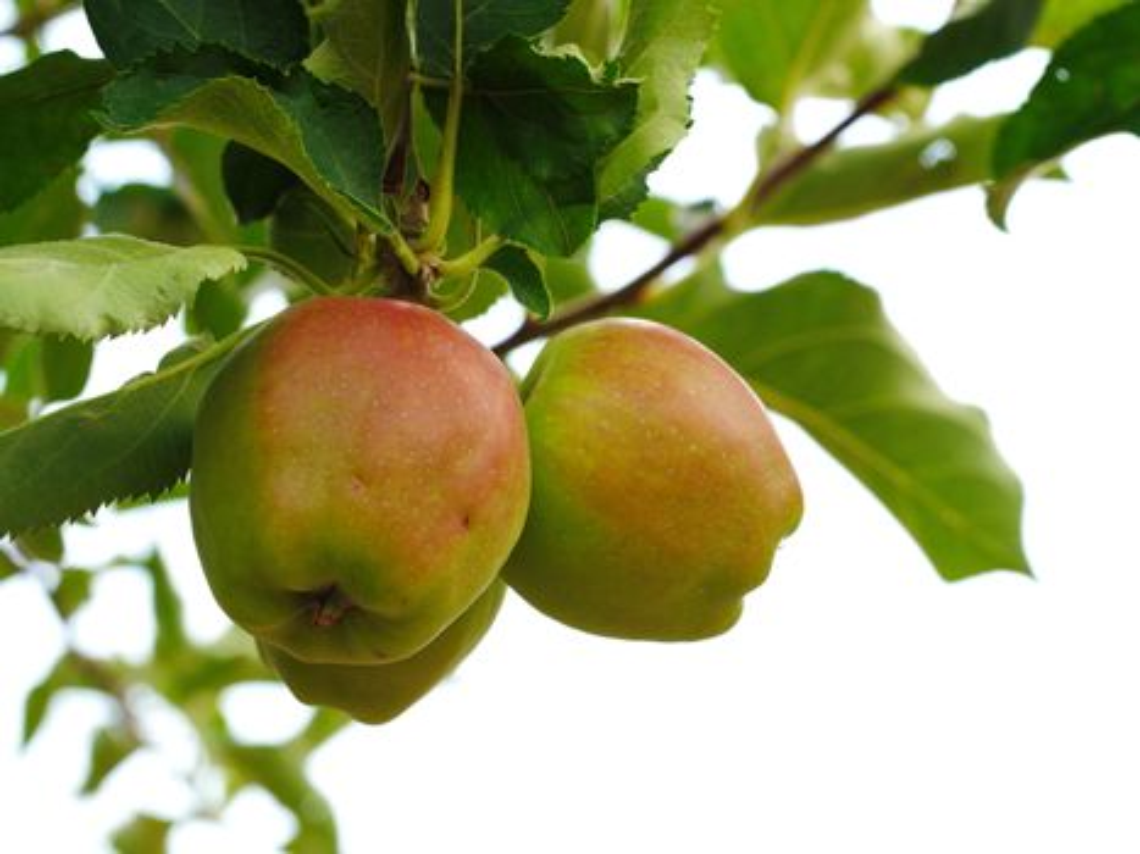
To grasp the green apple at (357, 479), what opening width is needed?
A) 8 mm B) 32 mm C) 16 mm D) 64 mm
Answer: D
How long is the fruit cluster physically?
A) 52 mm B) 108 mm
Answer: B
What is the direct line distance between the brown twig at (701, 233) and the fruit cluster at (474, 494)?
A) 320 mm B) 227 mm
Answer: B
